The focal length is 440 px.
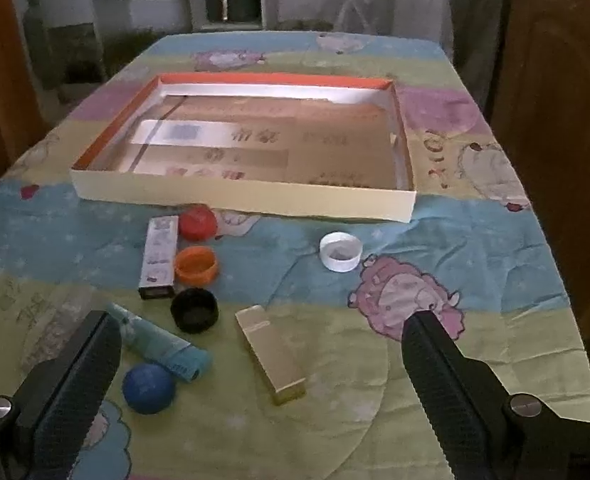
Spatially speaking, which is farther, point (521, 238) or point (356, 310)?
point (521, 238)

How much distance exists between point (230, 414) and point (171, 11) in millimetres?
2157

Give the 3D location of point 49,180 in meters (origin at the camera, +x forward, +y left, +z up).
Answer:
(0.394, 0.248, 0.056)

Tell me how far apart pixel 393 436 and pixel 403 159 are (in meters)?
0.256

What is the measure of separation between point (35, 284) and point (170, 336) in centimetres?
12.9

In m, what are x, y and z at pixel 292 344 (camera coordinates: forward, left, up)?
(0.265, 0.001, -0.064)

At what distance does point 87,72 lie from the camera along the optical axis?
6.506ft

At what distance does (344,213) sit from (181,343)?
0.541 feet

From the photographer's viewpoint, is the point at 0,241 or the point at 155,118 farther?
the point at 155,118

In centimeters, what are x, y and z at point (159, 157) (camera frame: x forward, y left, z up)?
(41.8, 13.4, 8.1)

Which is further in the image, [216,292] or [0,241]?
[0,241]

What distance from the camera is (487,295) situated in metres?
0.294

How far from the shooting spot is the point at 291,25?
2.058 m

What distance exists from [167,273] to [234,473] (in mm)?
148

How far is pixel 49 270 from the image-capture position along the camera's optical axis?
30.5 centimetres

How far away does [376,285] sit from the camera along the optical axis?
302mm

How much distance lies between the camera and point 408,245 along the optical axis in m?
0.332

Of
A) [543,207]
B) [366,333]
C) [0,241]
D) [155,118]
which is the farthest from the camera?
[543,207]

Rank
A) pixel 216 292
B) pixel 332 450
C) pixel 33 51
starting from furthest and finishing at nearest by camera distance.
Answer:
1. pixel 33 51
2. pixel 216 292
3. pixel 332 450

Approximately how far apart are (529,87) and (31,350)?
1.104m

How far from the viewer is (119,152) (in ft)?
1.405

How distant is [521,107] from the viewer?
3.257 ft

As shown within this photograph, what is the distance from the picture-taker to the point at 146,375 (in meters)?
0.232
